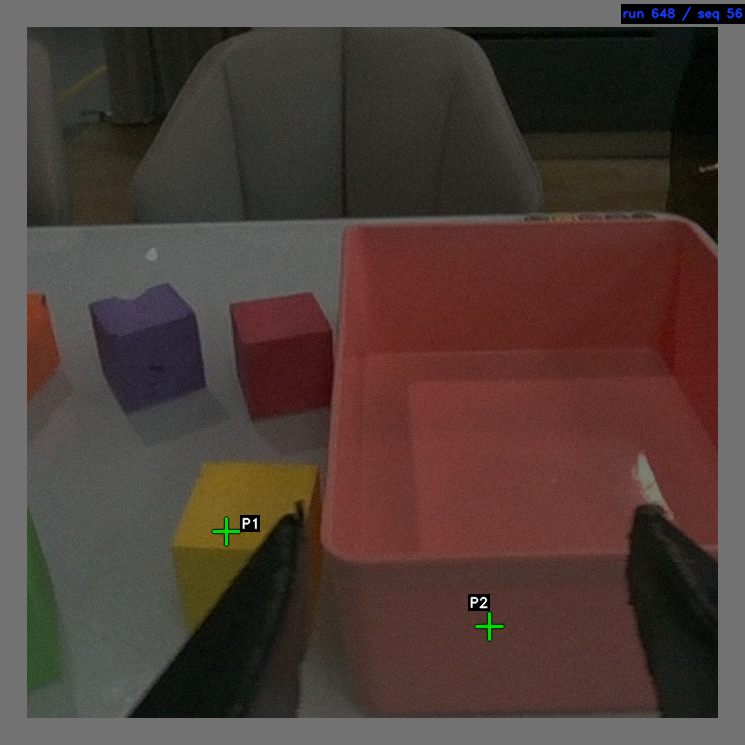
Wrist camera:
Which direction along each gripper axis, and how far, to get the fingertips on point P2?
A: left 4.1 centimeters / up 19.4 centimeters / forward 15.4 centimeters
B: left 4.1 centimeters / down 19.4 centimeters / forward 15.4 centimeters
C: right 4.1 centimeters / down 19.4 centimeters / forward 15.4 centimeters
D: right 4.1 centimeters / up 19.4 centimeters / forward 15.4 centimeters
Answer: C: right 4.1 centimeters / down 19.4 centimeters / forward 15.4 centimeters
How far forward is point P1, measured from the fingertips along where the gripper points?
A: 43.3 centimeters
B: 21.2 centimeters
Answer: B: 21.2 centimeters
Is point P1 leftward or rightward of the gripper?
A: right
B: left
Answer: B: left
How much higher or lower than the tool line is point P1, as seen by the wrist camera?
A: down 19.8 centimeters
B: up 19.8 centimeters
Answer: A: down 19.8 centimeters
